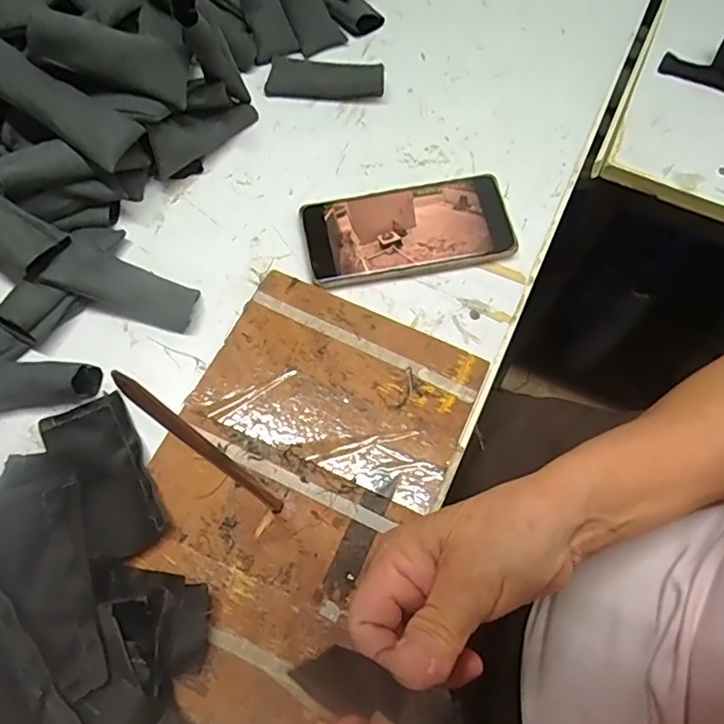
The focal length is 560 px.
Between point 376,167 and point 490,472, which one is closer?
point 490,472

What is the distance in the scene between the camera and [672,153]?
473 mm

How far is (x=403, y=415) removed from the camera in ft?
1.25

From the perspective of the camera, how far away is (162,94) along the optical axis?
1.375 feet

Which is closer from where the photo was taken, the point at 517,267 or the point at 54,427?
the point at 54,427

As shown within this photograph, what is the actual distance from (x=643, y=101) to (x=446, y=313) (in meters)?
0.27

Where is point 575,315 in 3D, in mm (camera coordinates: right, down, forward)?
(332, -72, 872)

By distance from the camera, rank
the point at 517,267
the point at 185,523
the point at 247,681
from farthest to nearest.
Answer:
the point at 517,267
the point at 185,523
the point at 247,681

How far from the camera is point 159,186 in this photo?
46.6 cm

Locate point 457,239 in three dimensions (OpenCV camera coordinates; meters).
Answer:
(0.074, -0.093, 0.431)

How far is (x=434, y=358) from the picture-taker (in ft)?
1.31

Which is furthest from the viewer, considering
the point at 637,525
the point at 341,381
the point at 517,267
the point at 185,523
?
the point at 517,267

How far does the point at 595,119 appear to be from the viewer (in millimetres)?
494

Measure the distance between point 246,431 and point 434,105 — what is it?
33.1cm

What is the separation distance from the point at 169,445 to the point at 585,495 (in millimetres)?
257

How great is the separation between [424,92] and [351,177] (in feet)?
0.37

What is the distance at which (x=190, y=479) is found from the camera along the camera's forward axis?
36.4cm

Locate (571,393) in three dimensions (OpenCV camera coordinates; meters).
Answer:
(0.376, 0.057, 1.008)

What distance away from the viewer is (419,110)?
50.0 cm

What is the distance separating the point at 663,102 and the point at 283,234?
35.5 cm

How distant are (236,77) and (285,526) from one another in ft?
1.17

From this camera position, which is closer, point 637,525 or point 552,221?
point 637,525

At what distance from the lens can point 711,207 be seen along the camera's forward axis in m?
0.46
